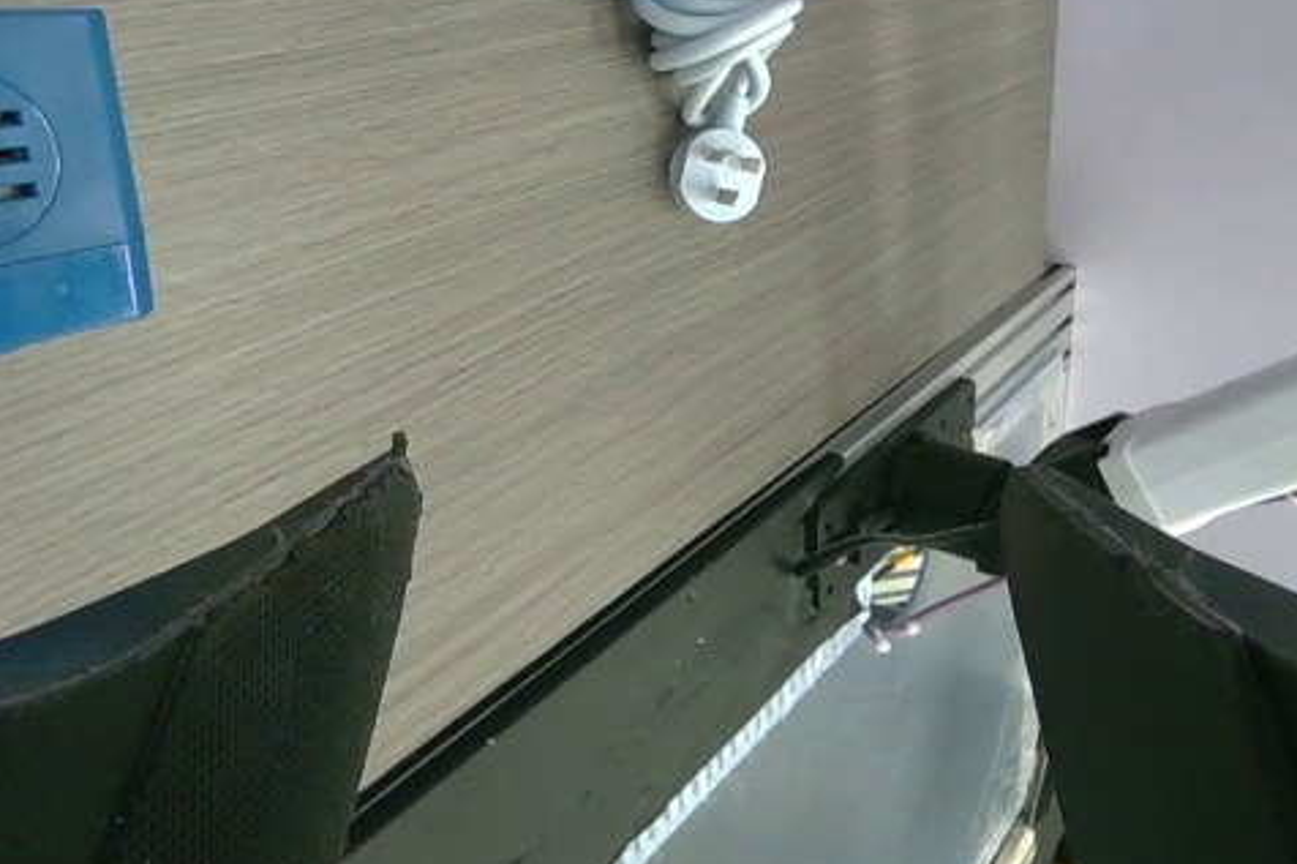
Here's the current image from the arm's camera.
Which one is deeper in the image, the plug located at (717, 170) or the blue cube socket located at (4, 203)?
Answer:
plug
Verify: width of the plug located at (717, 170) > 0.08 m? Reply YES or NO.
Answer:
NO.
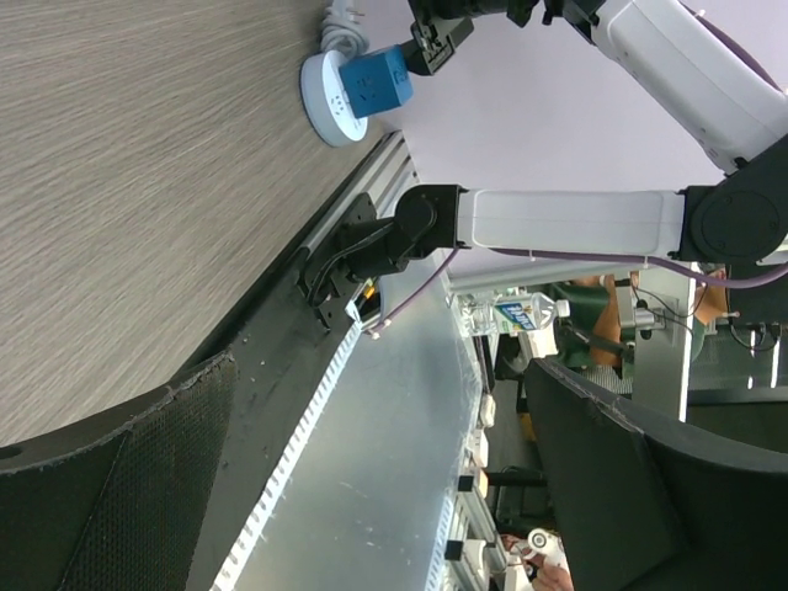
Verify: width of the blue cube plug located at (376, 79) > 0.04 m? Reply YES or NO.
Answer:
YES.
